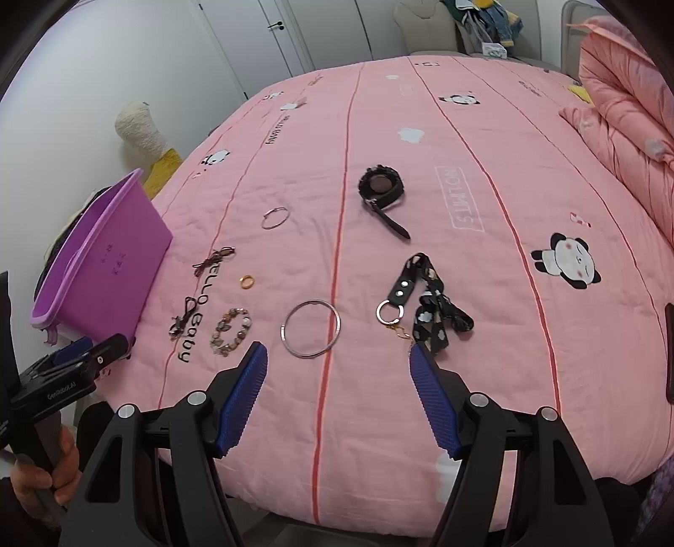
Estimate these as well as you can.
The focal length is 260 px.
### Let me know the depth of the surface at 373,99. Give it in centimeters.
63.5 centimeters

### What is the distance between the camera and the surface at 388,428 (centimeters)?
21.5 centimeters

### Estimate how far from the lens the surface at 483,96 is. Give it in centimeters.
53.9 centimeters

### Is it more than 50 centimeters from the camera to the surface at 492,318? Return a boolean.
false

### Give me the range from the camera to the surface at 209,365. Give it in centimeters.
30.2 centimeters

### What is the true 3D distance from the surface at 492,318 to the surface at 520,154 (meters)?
0.377 meters

